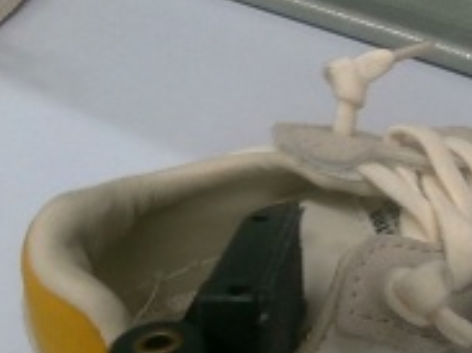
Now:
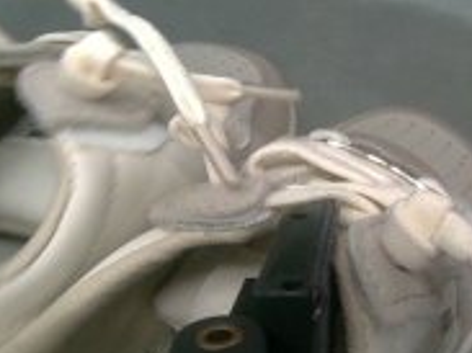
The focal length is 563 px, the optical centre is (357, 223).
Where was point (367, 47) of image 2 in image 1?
out of view
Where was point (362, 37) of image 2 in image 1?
out of view
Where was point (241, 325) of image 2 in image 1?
on the gripper
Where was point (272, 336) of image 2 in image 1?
on the gripper
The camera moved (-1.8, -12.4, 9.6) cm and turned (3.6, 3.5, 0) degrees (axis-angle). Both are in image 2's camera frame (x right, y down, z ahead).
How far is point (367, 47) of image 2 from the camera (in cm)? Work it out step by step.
Match in image 1: out of view, so can't triangulate
Estimated depth ~ 24.9 cm
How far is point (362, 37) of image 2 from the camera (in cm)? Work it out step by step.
Match in image 1: out of view, so can't triangulate
Estimated depth ~ 25.4 cm
